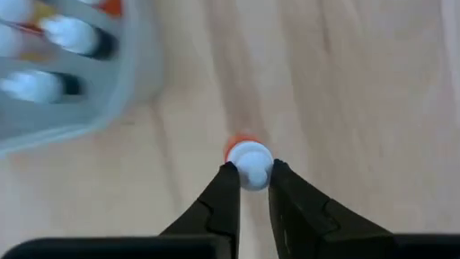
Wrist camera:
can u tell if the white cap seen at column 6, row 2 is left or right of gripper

left

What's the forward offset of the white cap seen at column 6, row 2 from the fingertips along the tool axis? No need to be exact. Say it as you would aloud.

eight centimetres

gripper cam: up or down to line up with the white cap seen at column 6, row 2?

up

